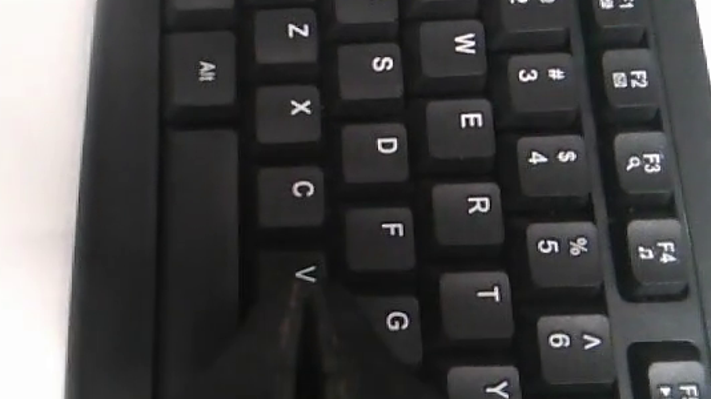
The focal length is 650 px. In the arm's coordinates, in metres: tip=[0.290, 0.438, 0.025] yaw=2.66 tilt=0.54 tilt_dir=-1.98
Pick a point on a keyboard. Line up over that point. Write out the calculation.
Keyboard: pixel (473, 124)
Going straight down, the gripper lands at: (307, 353)
Error right in the picture ≈ 0.036 m
Error up in the picture ≈ 0.050 m
Picture right, in the arm's axes = (cos(yaw), sin(yaw)) = (cos(2.66), sin(2.66)) = (-0.886, 0.463)
Picture up, in the arm's axes = (-sin(yaw), cos(yaw)) = (-0.463, -0.886)
Move = error right * picture right + error up * picture up = 0.036 * (-0.886, 0.463) + 0.050 * (-0.463, -0.886) = (-0.055, -0.028) m
Goal = tip + move = (0.290, 0.438) + (-0.055, -0.028) = (0.235, 0.410) m
Distance to move = sqrt((-0.055)^2 + (-0.028)^2) = 0.062 m
Lined up to begin with (within 0.02 m)? 0.062 >= 0.02, so no
